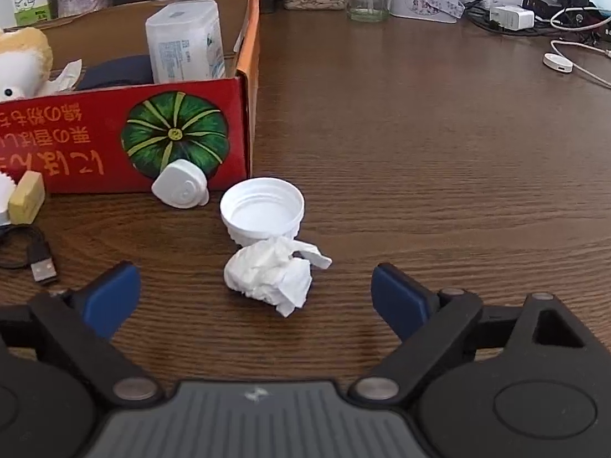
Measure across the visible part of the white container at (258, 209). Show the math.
Actual span ≈ 4.1 cm
Edge pixels: (221, 216), (304, 203)
Span in the image = √((304 − 221)² + (216 − 203)²) = 84 px
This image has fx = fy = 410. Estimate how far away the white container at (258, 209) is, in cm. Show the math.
Distance = focal length × actual span ÷ span in the image = 410 × 4.1 ÷ 84 = 20.0 cm
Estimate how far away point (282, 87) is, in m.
0.351
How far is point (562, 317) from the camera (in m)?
0.067
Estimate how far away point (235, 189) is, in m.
0.212
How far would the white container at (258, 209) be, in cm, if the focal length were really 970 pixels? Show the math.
Distance = focal length × actual span ÷ span in the image = 970 × 4.1 ÷ 84 = 47.3 cm
